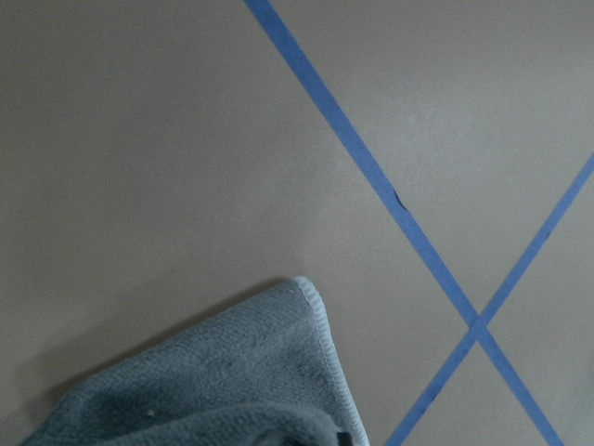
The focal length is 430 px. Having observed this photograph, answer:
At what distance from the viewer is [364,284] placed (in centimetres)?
22.3

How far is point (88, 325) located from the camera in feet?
0.548

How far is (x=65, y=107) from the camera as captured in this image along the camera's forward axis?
6.29 inches

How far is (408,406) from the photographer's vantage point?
241 mm

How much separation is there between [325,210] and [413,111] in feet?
0.247

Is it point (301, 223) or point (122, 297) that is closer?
point (122, 297)

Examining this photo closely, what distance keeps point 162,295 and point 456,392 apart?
0.600 feet

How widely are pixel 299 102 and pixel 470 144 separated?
0.365ft

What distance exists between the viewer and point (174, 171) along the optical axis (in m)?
0.178

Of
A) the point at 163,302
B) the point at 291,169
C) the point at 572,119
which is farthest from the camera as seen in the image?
the point at 572,119

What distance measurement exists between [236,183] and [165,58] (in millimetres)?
58

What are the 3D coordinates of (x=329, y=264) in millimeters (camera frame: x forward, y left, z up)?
(213, -16, -20)

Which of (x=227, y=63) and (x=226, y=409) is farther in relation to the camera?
(x=227, y=63)

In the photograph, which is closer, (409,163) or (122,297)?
(122,297)

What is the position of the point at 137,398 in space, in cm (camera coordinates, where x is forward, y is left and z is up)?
(16.7, 6.2, -6.7)

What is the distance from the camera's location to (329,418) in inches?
8.23

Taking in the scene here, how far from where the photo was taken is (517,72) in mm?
265

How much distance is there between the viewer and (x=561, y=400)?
0.303 metres

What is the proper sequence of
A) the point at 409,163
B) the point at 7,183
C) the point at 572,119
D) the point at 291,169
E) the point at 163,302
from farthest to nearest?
the point at 572,119 > the point at 409,163 > the point at 291,169 > the point at 163,302 > the point at 7,183

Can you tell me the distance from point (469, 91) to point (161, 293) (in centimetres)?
20.0

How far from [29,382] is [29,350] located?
0.012 m

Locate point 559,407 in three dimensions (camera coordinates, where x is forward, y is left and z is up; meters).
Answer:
(0.302, -0.185, -0.129)

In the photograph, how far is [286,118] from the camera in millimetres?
199
